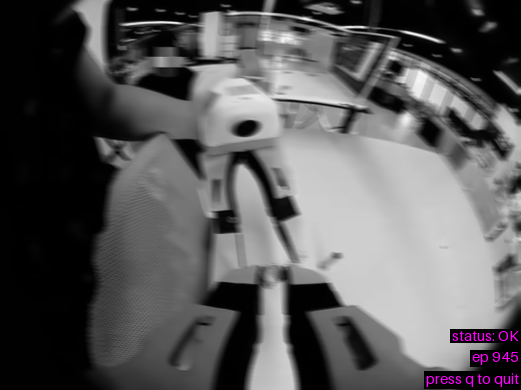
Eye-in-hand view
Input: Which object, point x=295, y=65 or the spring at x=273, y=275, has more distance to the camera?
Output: point x=295, y=65
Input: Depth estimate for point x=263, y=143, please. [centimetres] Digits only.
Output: 17.1
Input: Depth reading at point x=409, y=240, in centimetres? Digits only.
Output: 29.5
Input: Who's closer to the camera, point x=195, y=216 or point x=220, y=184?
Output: point x=220, y=184
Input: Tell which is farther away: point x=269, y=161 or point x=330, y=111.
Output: point x=330, y=111
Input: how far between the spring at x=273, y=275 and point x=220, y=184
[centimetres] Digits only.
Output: 9.7
